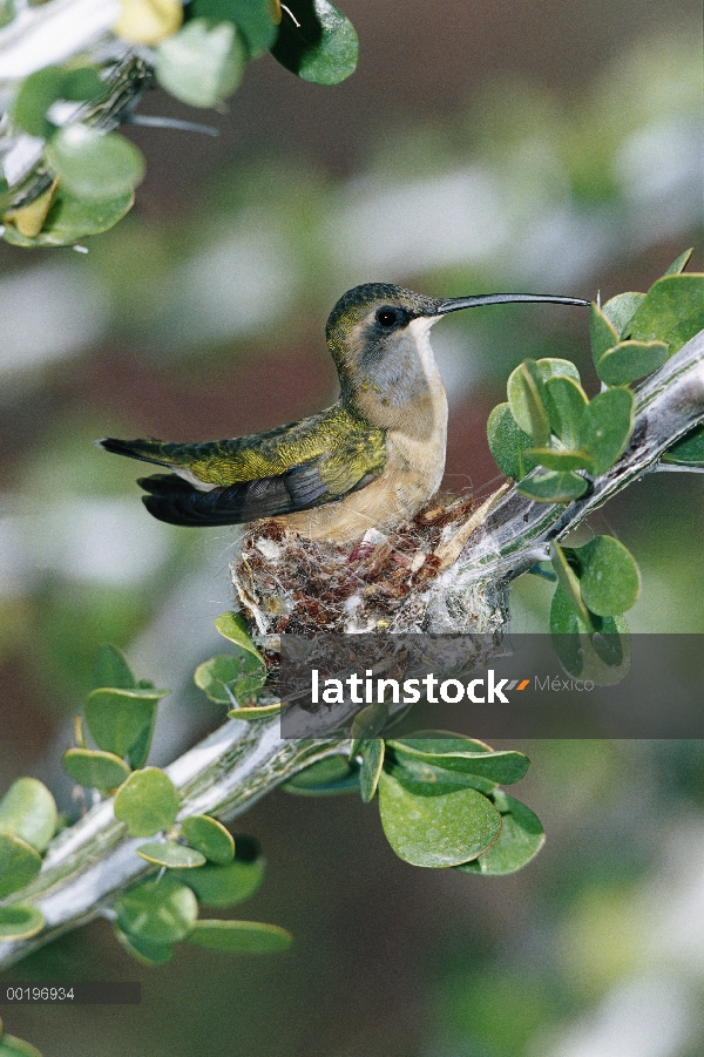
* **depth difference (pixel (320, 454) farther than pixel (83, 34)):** 7.3cm.
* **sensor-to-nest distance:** 18.8cm.
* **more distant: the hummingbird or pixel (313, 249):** Pixel (313, 249).
